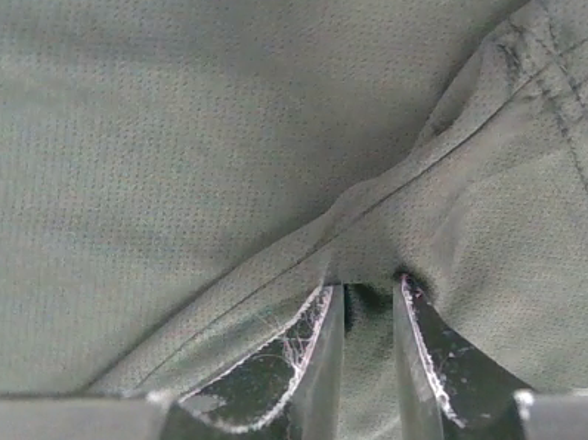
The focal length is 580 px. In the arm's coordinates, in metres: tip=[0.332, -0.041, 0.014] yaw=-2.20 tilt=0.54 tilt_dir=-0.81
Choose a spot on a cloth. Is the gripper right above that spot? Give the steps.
Cloth: at (216, 86)
Where the gripper would land: (367, 288)
Offset right in the picture ≈ -0.034 m
Offset up in the picture ≈ 0.052 m
Picture right, in the arm's axes = (cos(yaw), sin(yaw)) = (cos(-2.20), sin(-2.20)) = (-0.589, -0.808)
Picture up, in the arm's axes = (-sin(yaw), cos(yaw)) = (0.808, -0.589)
Move = offset right * picture right + offset up * picture up = -0.034 * (-0.589, -0.808) + 0.052 * (0.808, -0.589) = (0.062, -0.003) m
New position = tip + move = (0.332, -0.041) + (0.062, -0.003) = (0.394, -0.044) m
Length of the move = sqrt(0.062^2 + (-0.003)^2) = 0.062 m
Lined up (within 0.02 m)? 0.062 >= 0.02, so no
